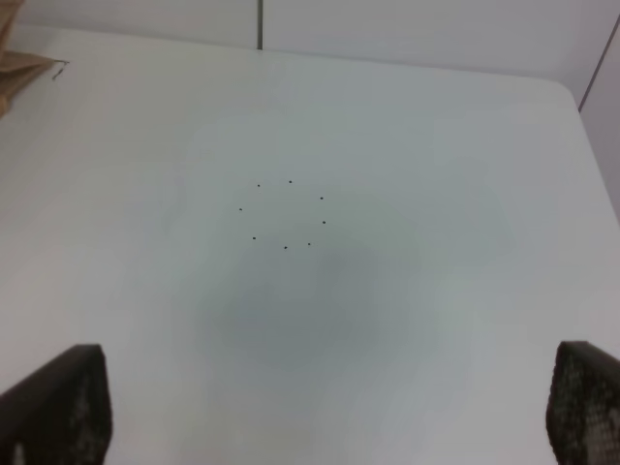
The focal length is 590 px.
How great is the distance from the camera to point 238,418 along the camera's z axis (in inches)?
15.69

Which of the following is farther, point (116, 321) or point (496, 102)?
point (496, 102)

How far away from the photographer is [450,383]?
42.6 centimetres

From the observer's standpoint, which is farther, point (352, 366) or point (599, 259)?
point (599, 259)

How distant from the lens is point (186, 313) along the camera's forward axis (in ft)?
1.48

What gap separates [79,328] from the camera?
0.44 meters

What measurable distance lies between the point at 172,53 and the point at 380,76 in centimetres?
24.2

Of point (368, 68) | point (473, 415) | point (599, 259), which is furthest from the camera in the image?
point (368, 68)

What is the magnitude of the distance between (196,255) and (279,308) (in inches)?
3.44

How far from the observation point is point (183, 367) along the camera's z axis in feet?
1.38

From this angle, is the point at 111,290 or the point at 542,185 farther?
the point at 542,185

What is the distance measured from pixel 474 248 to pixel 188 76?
0.37 metres

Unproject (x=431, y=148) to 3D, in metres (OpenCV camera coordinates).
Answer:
(0.121, -0.086, 0.601)

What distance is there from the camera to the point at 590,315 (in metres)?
0.47

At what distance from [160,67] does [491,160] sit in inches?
14.81

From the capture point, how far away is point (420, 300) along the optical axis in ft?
1.55

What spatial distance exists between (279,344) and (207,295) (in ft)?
0.23

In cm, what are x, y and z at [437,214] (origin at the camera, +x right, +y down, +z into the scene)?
(11.4, -1.7, 53.9)

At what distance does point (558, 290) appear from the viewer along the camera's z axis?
1.603 ft

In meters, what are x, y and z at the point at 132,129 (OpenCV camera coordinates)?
(-0.180, -0.104, 0.593)

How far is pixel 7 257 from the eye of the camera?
1.568 feet

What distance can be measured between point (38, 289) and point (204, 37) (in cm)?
38.5

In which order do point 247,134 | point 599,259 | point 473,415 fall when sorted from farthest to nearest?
point 247,134
point 599,259
point 473,415
